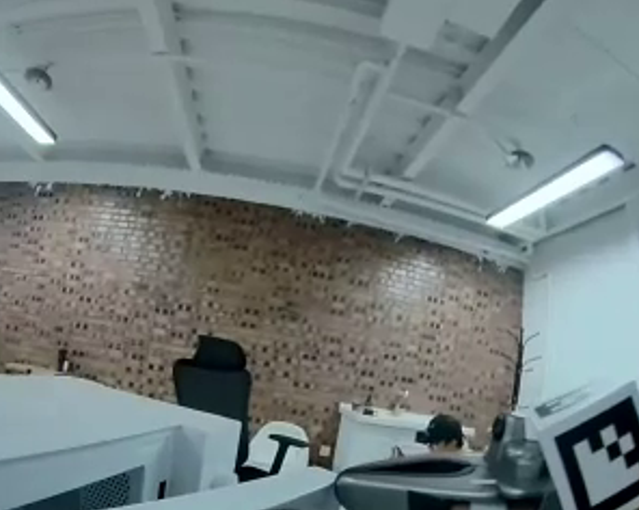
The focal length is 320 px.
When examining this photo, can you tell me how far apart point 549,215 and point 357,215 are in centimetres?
187.8

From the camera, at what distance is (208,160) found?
10.158 ft

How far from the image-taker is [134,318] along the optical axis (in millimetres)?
2473

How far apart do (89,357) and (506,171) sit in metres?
3.824

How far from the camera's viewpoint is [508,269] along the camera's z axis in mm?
3311

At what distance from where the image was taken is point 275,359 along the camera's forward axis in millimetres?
2569

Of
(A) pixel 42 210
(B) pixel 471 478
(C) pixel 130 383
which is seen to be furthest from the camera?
(A) pixel 42 210

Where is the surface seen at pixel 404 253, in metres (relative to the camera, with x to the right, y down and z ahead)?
(0.797, -0.027, 3.109)

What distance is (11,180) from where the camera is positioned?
265.1 centimetres

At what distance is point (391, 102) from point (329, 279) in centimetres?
146.3

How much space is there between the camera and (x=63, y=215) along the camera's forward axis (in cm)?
266.4

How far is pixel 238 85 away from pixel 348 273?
1.721 m

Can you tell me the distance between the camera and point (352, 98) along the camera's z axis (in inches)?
75.48

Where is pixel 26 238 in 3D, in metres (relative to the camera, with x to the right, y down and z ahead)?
(-2.742, -0.349, 2.527)

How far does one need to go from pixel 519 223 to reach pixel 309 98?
7.185 ft

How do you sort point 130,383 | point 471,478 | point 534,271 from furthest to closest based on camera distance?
point 534,271
point 130,383
point 471,478

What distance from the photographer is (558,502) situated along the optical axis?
10.8 centimetres

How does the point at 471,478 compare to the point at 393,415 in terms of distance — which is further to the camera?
the point at 393,415

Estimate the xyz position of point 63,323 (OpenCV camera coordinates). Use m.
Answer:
(-2.232, 0.460, 2.345)

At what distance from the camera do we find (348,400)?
2559 mm

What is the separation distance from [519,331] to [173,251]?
135.56 inches

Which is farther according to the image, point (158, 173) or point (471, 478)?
point (158, 173)

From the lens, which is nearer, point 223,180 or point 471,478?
point 471,478
